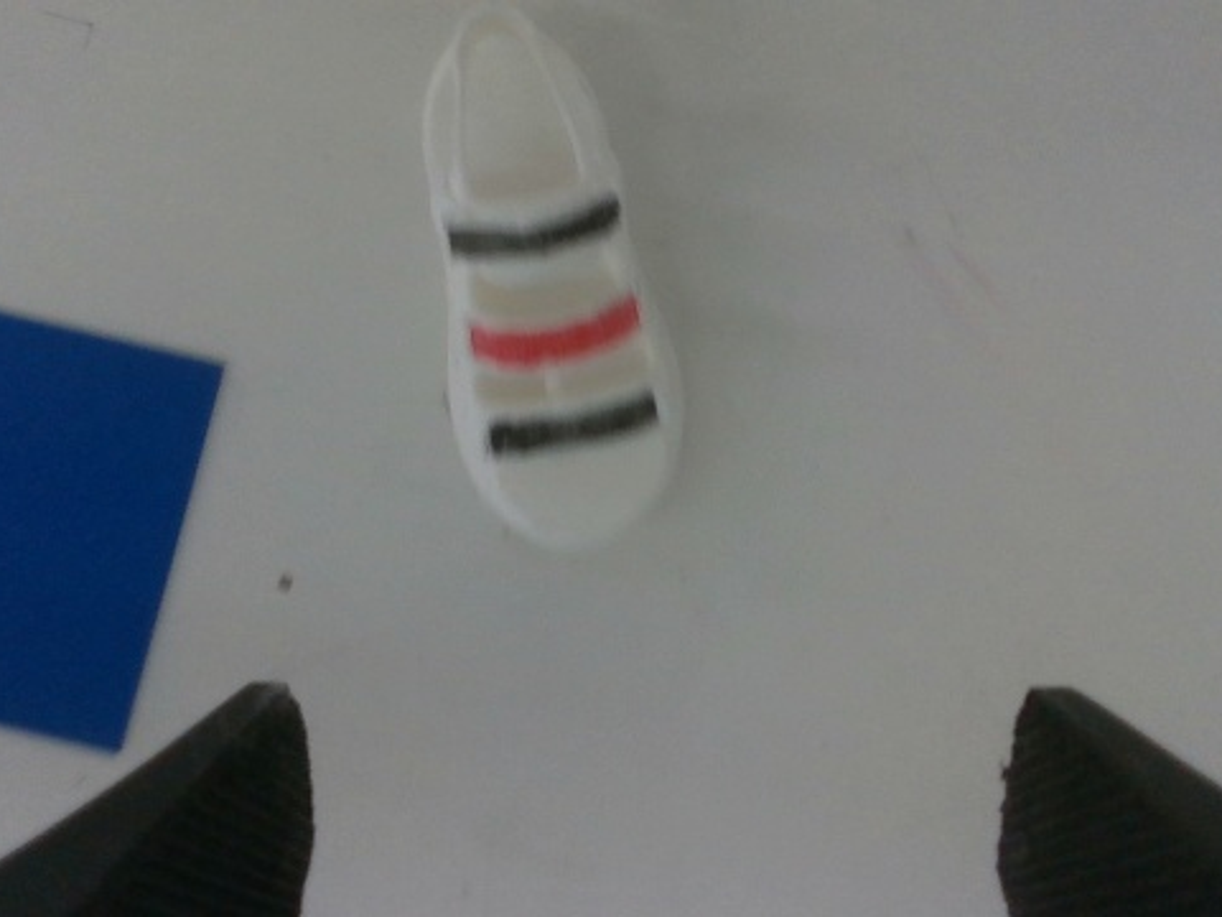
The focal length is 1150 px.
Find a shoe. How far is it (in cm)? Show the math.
Pixel: (561, 380)
Opposite edges: (448, 303), (631, 248)
Apparent span = sqrt((631 - 448)**2 + (303 - 248)**2) = 191 px
Real span ~ 4.9 cm
Distance from the camera = focal length * real span / apparent span = 1150 * 4.9 / 191 = 29.5 cm
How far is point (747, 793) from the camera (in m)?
0.304
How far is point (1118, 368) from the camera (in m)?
0.316
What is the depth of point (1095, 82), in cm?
32.2
